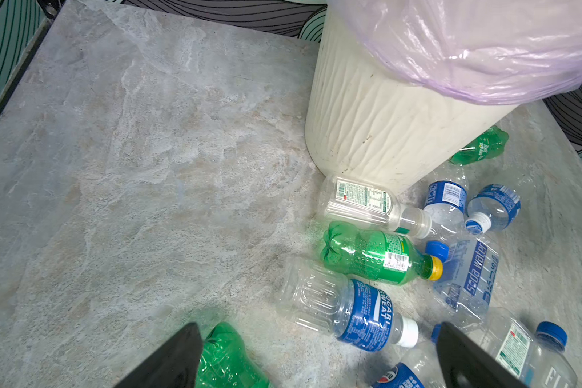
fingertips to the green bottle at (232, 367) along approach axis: 6.9 cm
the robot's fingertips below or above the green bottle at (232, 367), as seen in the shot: above
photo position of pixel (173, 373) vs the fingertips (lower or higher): lower
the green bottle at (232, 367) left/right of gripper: left
